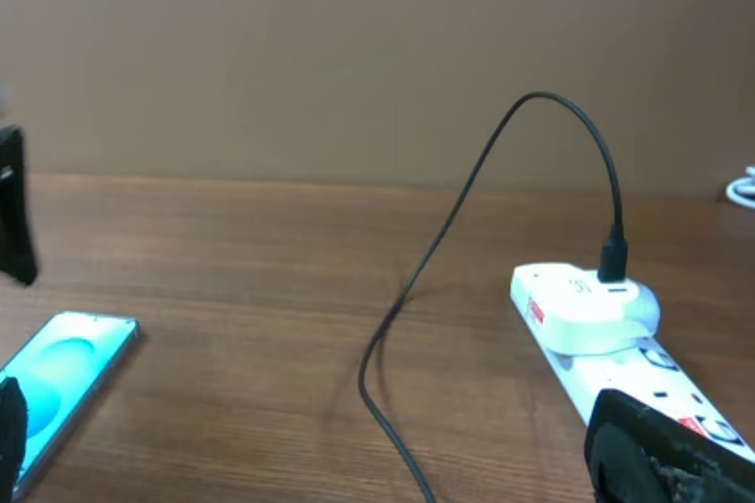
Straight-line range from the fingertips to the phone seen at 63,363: 328 mm.
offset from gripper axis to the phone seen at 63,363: 158 mm left / 179 mm down.
